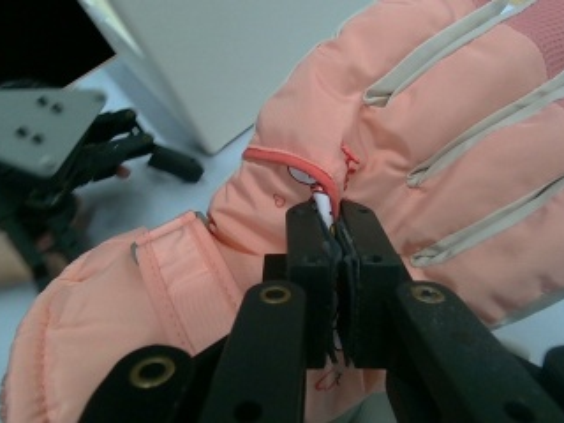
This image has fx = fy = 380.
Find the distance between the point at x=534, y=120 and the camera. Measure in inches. 3.7
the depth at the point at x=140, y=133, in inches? 11.3
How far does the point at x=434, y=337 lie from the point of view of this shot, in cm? 5.9
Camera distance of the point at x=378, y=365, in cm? 8.0
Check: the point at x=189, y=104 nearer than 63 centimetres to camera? Yes.
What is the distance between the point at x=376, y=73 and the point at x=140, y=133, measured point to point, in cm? 22.4
